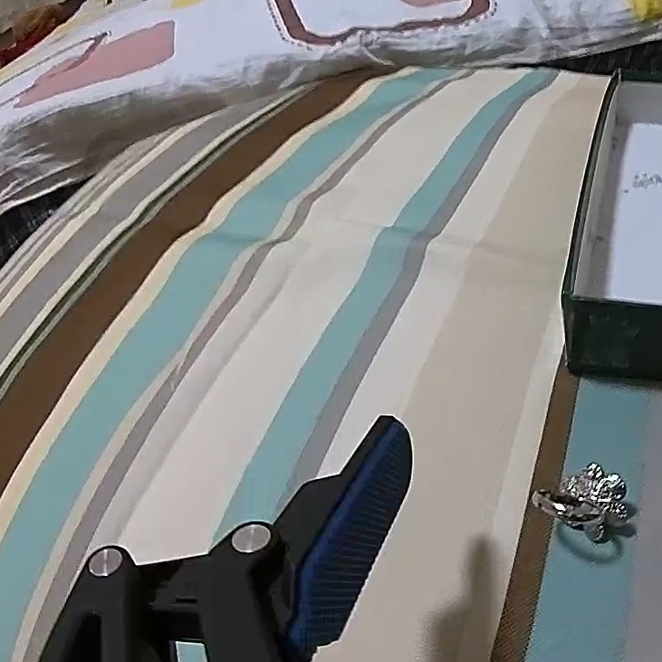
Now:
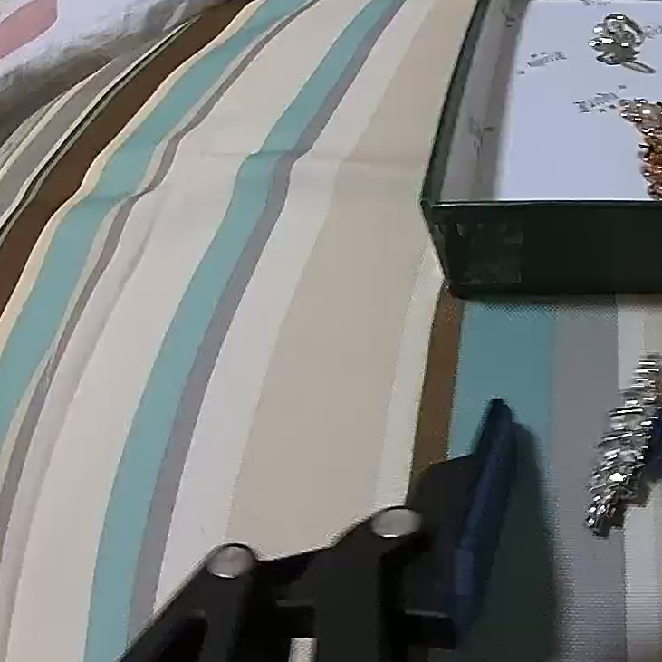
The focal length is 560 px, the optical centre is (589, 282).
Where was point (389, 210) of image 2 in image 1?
[515, 296]
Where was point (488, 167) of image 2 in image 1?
[600, 271]
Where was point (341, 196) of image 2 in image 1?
[471, 277]
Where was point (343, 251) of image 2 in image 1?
[474, 324]
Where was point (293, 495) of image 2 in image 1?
[421, 513]
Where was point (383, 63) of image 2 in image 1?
[503, 165]
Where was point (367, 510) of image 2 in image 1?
[486, 530]
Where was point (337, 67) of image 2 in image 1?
[461, 161]
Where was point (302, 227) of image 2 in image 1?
[435, 299]
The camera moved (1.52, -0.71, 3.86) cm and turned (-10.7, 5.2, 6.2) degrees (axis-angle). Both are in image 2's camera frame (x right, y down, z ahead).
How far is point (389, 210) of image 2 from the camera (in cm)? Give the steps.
In image 1: (515, 296)
Lens distortion: too large to triangulate
Depth by eye ≈ 17.5 cm
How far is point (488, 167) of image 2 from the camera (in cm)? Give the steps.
In image 1: (600, 271)
Lens distortion: small
With the camera's turn undone = (600, 271) rotated by (10.7, -5.2, -6.2) degrees = (542, 166)
Parallax in x = 542 - 488 = 54 px
Pixels from centre = 542 - 589 = -47 px
Depth = (focal length × move right - pixels from centre × move ahead) / parallax = (560 × 1.52 - (-47) × 3.86) / 54 = (851.2 - (-181.42)) / 54 = 1032.62 / 54 = 19.1 cm
